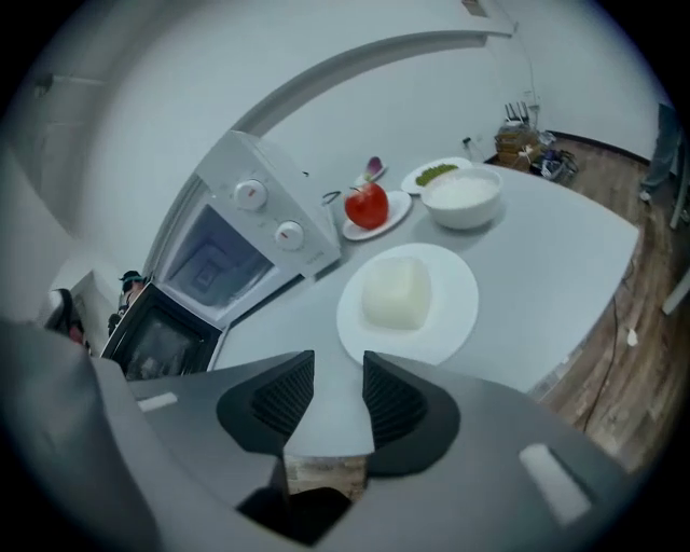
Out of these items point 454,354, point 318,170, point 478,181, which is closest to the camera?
point 454,354

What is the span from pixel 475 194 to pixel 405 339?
0.19 m

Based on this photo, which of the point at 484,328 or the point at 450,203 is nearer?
the point at 484,328

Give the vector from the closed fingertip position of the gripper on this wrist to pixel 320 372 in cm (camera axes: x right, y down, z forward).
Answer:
(-1.9, 6.6, 6.9)

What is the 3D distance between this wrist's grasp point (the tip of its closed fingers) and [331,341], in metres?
0.10

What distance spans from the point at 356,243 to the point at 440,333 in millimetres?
217

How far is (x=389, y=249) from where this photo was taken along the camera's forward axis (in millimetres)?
225

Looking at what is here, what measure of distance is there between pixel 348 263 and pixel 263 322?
0.730 ft

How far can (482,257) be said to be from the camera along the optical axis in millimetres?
146

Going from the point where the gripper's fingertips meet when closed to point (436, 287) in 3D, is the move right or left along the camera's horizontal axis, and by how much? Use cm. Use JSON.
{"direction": "right", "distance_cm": 10.7}

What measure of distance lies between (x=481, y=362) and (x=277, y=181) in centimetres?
28.6

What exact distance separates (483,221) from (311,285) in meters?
0.28

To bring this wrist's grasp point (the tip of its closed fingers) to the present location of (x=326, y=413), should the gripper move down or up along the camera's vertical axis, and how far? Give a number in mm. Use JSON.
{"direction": "down", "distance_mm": 93}

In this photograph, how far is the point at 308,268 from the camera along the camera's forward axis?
27.5cm

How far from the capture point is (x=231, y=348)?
33.7 cm

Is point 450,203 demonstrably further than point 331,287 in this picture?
No

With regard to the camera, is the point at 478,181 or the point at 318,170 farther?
the point at 318,170

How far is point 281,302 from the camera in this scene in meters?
0.33

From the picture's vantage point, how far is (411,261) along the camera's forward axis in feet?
0.48

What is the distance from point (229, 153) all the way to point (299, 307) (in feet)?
0.84

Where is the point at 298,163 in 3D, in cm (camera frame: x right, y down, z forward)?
(-33.9, -83.0, 107.7)

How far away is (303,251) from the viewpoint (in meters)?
0.25

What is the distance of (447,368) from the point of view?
0.11 meters

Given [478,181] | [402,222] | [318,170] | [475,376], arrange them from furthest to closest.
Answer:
[318,170], [402,222], [478,181], [475,376]

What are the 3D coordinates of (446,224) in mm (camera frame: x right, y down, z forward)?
(128, -59, 176)

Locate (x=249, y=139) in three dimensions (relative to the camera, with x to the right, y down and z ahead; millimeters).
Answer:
(-126, -180, 165)

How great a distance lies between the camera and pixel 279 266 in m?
0.30
